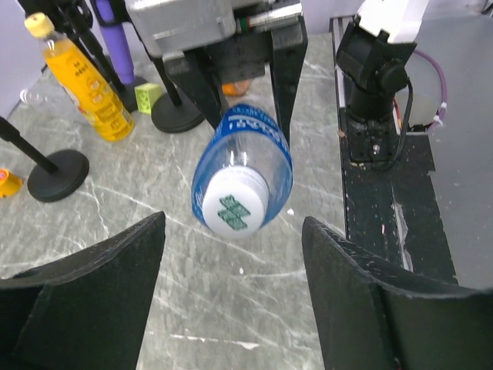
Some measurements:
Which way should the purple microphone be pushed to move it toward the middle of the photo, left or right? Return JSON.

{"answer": "right"}

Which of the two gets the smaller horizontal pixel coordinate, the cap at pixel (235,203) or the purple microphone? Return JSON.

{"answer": "the purple microphone"}

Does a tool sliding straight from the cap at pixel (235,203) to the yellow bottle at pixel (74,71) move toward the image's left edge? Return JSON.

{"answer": "yes"}

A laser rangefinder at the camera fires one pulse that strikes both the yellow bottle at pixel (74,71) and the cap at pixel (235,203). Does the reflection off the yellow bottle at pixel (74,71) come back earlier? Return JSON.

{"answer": "no"}

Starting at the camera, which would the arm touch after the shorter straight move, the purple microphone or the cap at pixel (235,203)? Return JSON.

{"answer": "the cap"}

